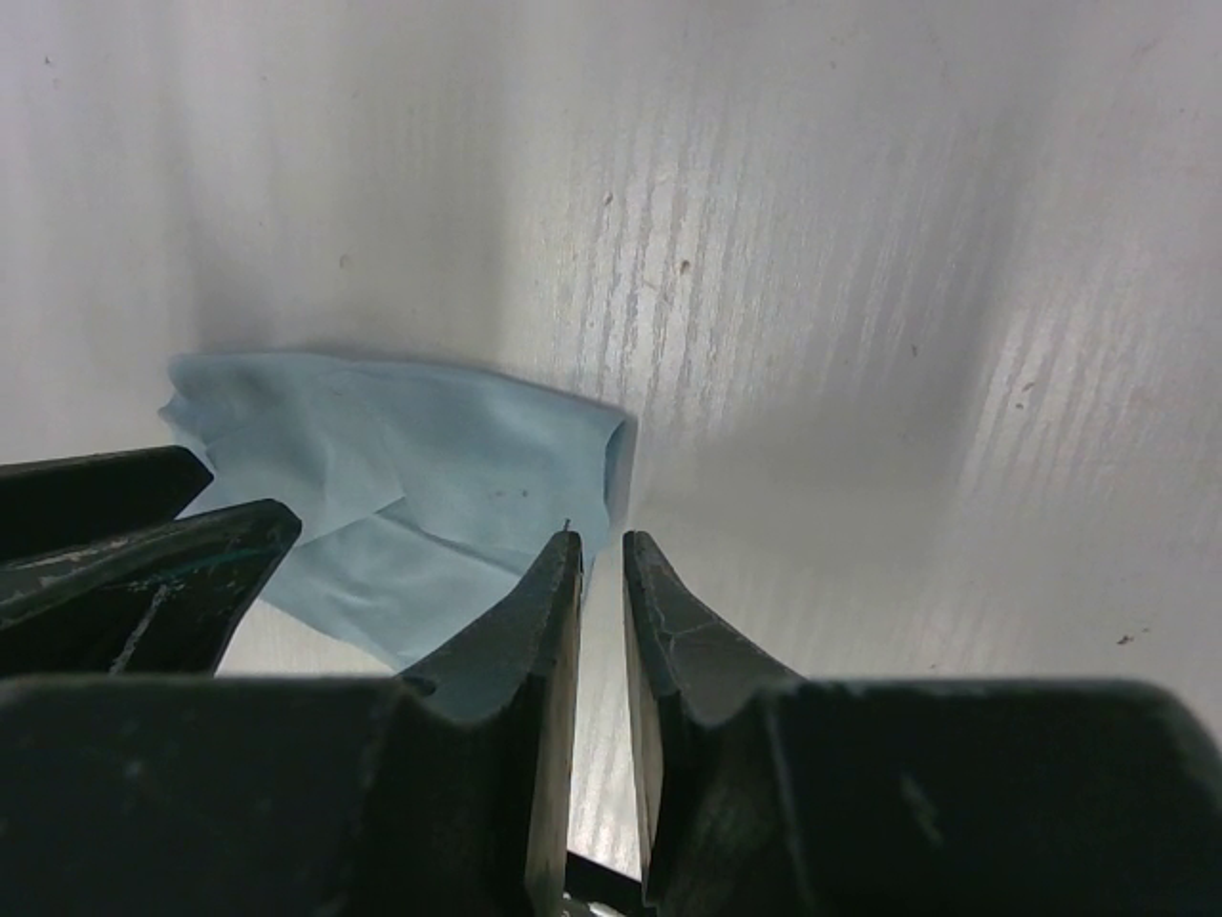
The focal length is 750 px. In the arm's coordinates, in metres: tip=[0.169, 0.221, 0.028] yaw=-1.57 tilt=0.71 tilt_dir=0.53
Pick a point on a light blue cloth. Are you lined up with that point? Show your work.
Light blue cloth: at (426, 476)
Going straight down, the gripper lands at: (636, 513)
Offset right in the picture ≈ -0.056 m
Offset up in the picture ≈ 0.002 m
Picture right, in the arm's axes = (cos(yaw), sin(yaw)) = (cos(-1.57), sin(-1.57)) = (0.001, -1.000)
Picture up, in the arm's axes = (-sin(yaw), cos(yaw)) = (1.000, 0.001)
Move = offset right × picture right + offset up × picture up = -0.056 × (0.001, -1.000) + 0.002 × (1.000, 0.001) = (0.002, 0.056) m
New position = tip + move = (0.169, 0.221) + (0.002, 0.056) = (0.171, 0.277) m
Distance to move = √(0.002² + 0.056²) = 0.056 m
Lined up (within 0.02 m)? 0.056 ≥ 0.02, so no
